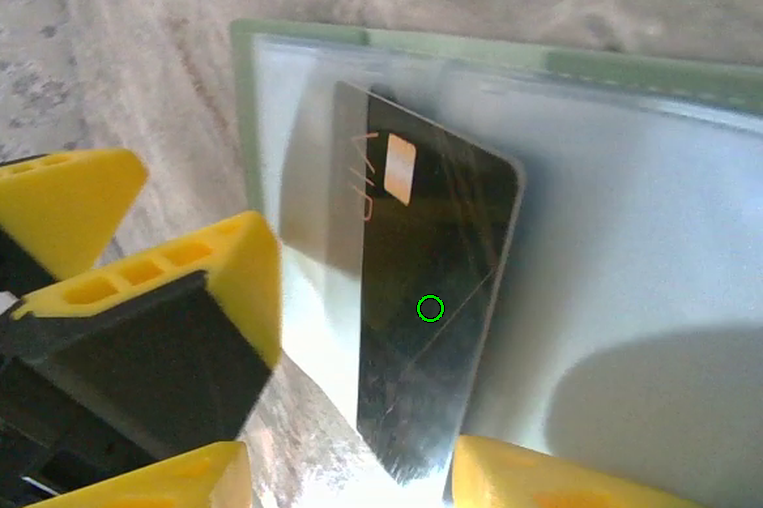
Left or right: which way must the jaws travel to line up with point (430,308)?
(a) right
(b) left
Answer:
(a) right
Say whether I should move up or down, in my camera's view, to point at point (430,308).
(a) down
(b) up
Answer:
(b) up
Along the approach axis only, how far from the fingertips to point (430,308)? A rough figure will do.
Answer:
1 inch
